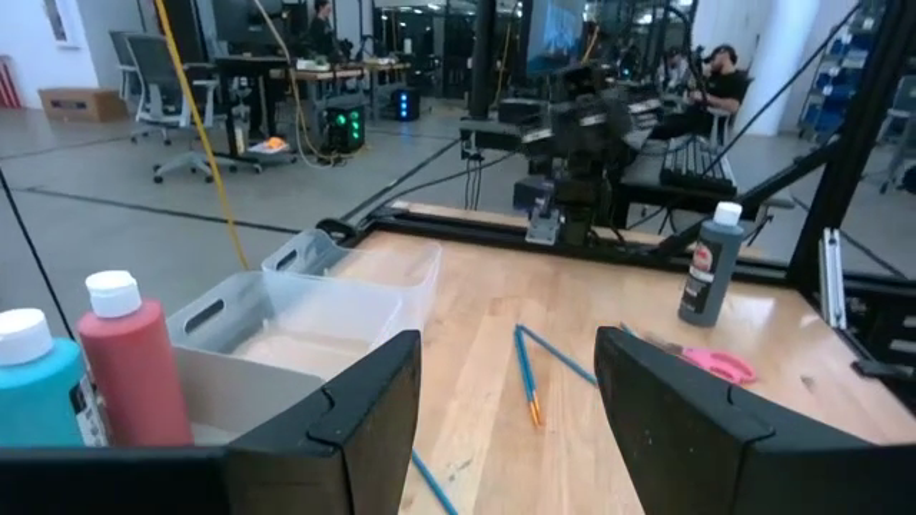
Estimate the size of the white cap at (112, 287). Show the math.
Real span: about 3.2 cm
Edges: (109, 271), (119, 316)
Span in the image = sqrt((119 - 109)^2 + (316 - 271)^2) = 46 px
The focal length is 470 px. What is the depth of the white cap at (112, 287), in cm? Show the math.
Depth = focal length * real span / span in the image = 470 * 3.2 / 46 = 32.7 cm
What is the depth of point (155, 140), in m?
5.109
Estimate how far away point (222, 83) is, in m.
4.009
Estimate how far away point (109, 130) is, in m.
5.260
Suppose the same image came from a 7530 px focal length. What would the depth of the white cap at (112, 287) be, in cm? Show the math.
Depth = focal length * real span / span in the image = 7530 * 3.2 / 46 = 523.8 cm
